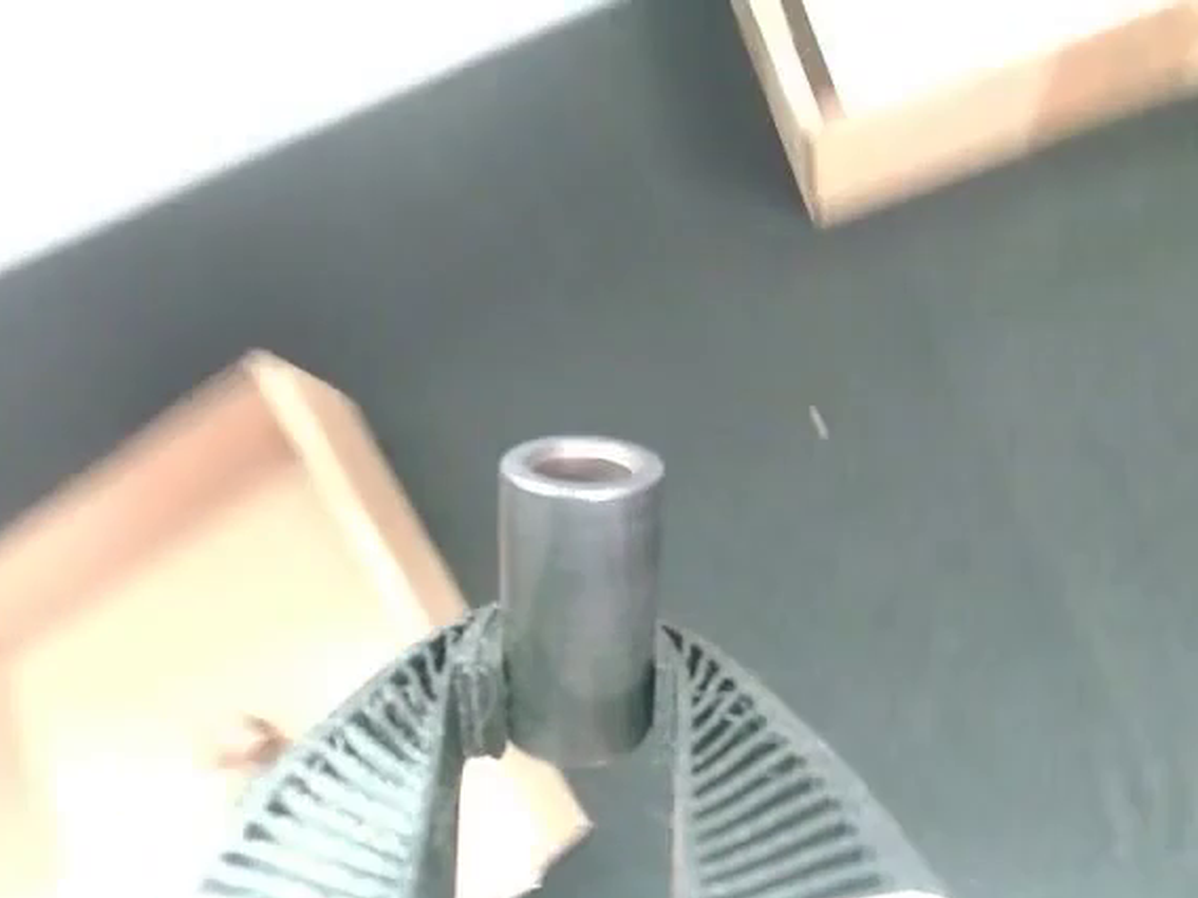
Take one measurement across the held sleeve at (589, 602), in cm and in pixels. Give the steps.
Real size ≈ 2.0 cm
Edge pixels: (499, 602), (656, 602)
Size in pixels = 656 − 499 = 157 px
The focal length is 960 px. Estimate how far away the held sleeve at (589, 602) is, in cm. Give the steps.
Depth = focal length × real size / size in pixels = 960 × 2.0 / 157 = 12.2 cm
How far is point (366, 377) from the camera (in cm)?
30.5
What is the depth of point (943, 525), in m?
0.244
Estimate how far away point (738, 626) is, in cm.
25.8
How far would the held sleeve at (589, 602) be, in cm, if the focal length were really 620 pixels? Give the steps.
Depth = focal length × real size / size in pixels = 620 × 2.0 / 157 = 7.9 cm
